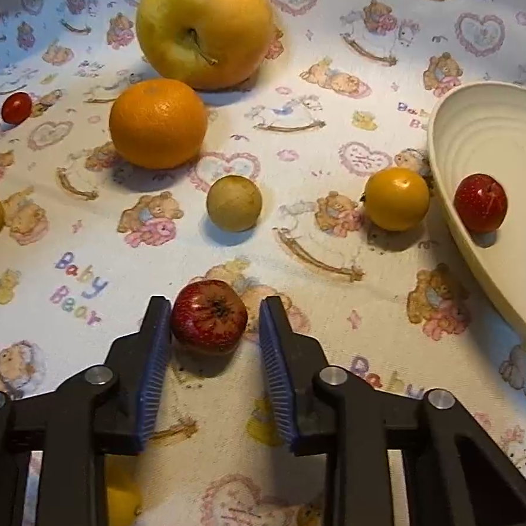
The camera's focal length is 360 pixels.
A grasp on the dark red fruit at (x=210, y=315) requires a jaw opening of about 25 millimetres.
The straight-line distance between the yellow fruit at (x=397, y=199) and the cherry tomato at (x=16, y=107) is 256 millimetres.
From the yellow apple at (x=204, y=22) to the small red fruit at (x=479, y=201) it is 168 millimetres.
The yellow fruit at (x=397, y=199) sits 131 millimetres from the camera.
Of the yellow apple at (x=204, y=22) and the dark red fruit at (x=210, y=315), the one with the larger depth is the yellow apple.
